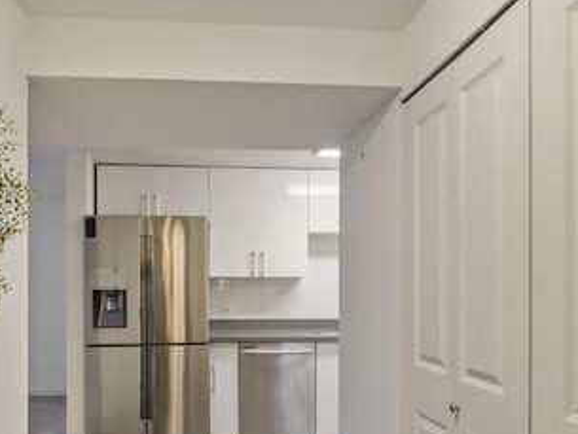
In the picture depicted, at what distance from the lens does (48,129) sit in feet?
9.53

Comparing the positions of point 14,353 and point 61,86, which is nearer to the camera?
point 14,353

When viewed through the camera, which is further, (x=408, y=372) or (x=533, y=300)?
(x=408, y=372)

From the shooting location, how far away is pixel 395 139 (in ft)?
8.21

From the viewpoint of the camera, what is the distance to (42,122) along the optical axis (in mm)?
2789

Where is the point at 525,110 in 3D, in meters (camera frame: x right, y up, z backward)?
(0.60, 0.26, -1.58)

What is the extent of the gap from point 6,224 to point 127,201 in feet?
12.6

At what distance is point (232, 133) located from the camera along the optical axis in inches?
120

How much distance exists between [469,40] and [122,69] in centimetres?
125

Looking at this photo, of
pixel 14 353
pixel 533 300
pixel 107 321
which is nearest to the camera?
pixel 533 300

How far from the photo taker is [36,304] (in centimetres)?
686

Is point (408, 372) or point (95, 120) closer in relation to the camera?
point (408, 372)

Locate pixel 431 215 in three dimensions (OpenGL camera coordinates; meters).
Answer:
(0.50, 0.00, -2.12)

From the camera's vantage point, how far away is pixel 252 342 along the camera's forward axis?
4.60 metres

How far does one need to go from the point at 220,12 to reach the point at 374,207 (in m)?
1.05

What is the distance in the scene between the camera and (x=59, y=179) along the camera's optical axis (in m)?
6.10

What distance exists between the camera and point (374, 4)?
229 centimetres

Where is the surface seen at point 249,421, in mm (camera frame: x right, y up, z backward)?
(-319, -1637, -4508)

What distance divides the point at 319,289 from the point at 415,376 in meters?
2.85

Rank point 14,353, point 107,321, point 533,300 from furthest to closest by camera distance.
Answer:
point 107,321, point 14,353, point 533,300

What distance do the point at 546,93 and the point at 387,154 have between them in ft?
3.63

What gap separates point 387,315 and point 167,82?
4.26 ft

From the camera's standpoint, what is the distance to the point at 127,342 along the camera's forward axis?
4.28m
